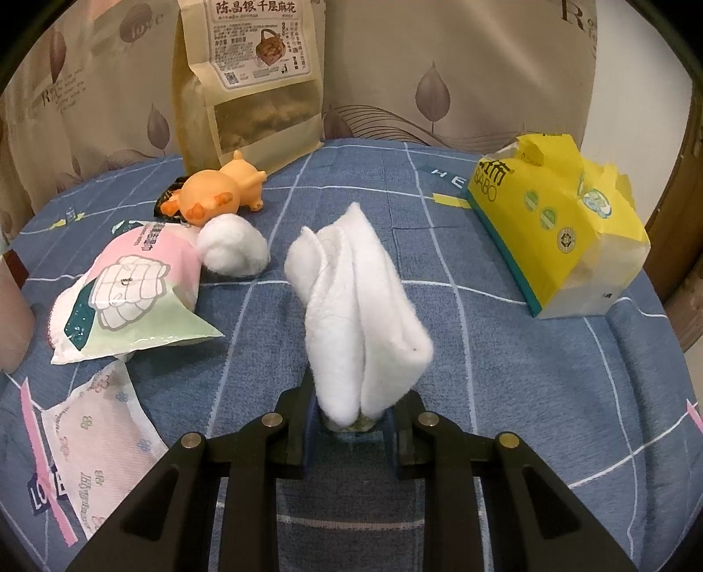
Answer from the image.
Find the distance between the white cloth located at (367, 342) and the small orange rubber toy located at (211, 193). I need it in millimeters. 149 mm
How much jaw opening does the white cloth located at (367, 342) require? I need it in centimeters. 3.7 cm
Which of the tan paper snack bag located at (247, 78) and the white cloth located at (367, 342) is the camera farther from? the tan paper snack bag
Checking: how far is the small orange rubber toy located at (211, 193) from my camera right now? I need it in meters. 0.156 m
